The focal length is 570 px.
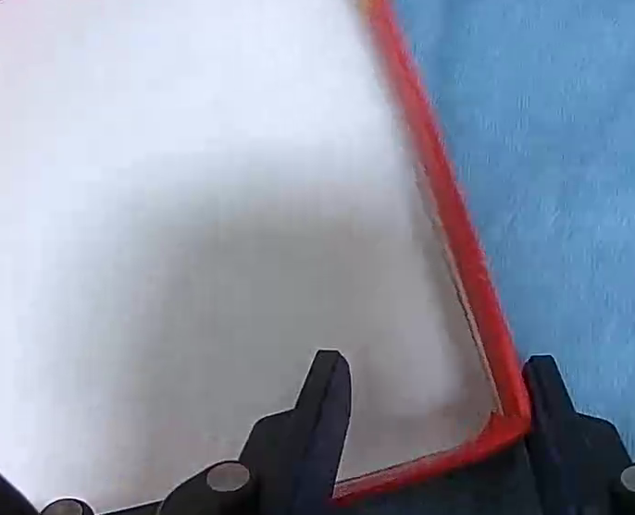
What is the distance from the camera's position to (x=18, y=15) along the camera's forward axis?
229mm

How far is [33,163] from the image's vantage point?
185 millimetres

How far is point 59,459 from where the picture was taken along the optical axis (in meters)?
0.14

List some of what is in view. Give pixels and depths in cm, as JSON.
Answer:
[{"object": "shallow red box", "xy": [424, 123], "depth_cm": 14.4}]

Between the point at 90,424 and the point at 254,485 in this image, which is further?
the point at 90,424

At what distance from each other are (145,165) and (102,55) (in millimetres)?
62

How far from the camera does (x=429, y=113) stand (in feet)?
0.46

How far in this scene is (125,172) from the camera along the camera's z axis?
172 mm

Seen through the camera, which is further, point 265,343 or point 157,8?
point 157,8

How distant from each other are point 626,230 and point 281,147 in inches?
3.88

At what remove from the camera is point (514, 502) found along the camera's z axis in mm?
116

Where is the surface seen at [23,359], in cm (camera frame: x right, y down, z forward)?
(-9.2, 3.2, 15.8)

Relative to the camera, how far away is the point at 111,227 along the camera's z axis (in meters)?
0.17

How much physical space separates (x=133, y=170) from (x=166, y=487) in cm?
9.4

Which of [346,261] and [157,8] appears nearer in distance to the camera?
[346,261]

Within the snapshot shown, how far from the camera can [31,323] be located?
16.1 cm

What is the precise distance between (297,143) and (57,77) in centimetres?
11.3

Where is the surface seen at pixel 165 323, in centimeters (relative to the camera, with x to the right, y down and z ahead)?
(-4.2, 1.8, 15.1)
